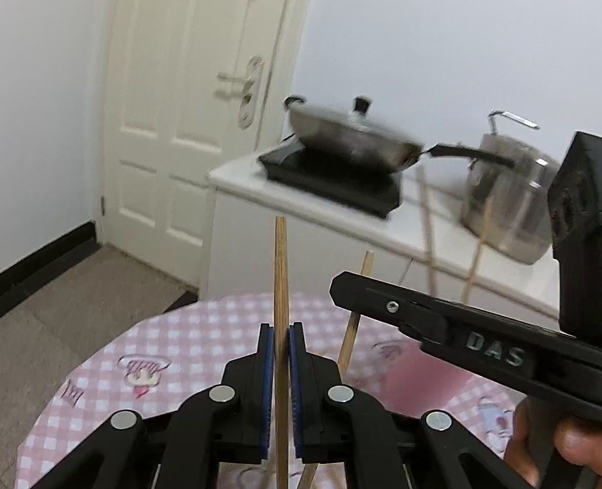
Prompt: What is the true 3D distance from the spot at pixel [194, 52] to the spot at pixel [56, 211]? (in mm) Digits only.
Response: 1000

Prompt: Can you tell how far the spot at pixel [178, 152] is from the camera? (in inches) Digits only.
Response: 45.0

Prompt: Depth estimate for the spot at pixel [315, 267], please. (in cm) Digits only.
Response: 57.5

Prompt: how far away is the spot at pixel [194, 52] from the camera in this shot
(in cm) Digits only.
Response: 94.2

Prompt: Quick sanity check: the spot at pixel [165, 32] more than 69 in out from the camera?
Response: no

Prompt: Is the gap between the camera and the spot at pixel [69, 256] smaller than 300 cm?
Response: yes

